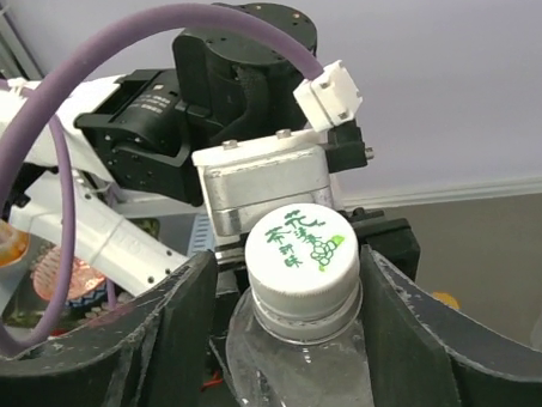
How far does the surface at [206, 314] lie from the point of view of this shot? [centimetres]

12.8 centimetres.

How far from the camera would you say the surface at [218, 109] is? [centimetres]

25.0 centimetres.

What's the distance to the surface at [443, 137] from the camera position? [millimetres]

719 millimetres.

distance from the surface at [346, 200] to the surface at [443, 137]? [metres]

0.197 metres.

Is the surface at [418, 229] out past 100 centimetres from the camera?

Nope.

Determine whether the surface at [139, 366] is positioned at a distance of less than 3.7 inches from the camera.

Yep.

